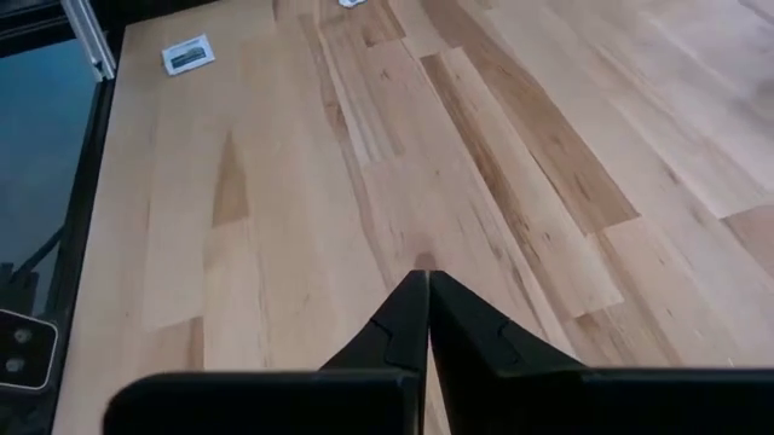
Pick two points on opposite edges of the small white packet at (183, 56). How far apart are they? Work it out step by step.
Real size ≈ 5.3 cm
Edges: (164, 64), (211, 47)
Apparent size = √((211 - 164)² + (64 - 47)²) = 50 px
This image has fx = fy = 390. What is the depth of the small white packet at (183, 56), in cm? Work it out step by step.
Distance from the camera = focal length × real size / apparent size = 390 × 5.3 / 50 = 41.3 cm
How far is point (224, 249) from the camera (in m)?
0.29
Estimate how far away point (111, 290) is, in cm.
28.2
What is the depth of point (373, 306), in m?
0.25
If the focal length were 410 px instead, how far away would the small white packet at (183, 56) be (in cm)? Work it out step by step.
Distance from the camera = focal length × real size / apparent size = 410 × 5.3 / 50 = 43.5 cm
